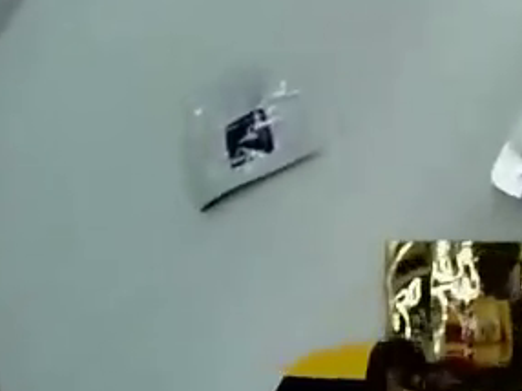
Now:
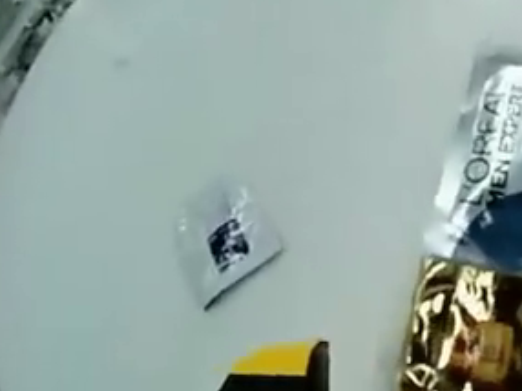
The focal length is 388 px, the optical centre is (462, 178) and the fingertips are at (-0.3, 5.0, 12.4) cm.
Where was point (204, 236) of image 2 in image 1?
[222, 124]
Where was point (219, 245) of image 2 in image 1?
[238, 137]
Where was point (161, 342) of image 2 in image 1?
[144, 241]
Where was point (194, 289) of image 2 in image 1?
[194, 186]
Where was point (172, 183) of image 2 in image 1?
[196, 64]
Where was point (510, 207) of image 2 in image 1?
out of view
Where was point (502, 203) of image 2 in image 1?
out of view
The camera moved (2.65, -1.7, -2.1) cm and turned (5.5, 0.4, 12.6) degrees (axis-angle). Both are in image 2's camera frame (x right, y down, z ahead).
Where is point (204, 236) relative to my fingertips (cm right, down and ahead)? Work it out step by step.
In image 1: (222, 124)
Lens distortion: too large to triangulate
Estimated depth ≈ 17.3 cm
Right of the camera ≈ -13.9 cm
Down from the camera ≈ 3.1 cm
From the fingertips = (right, down, depth) − fingertips = (-13.9, 3.1, 17.3) − (-0.3, 5.0, 12.4) = (-13.6, -1.9, 4.9) cm
Would closing now pinch that exact spot? no
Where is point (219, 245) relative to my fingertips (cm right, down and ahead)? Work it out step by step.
In image 1: (238, 137)
Lens distortion: too large to triangulate
Estimated depth ≈ 16.9 cm
Right of the camera ≈ -12.5 cm
Down from the camera ≈ 3.5 cm
From the fingertips = (right, down, depth) − fingertips = (-12.5, 3.5, 16.9) − (-0.3, 5.0, 12.4) = (-12.2, -1.5, 4.5) cm
Would closing now pinch that exact spot? no
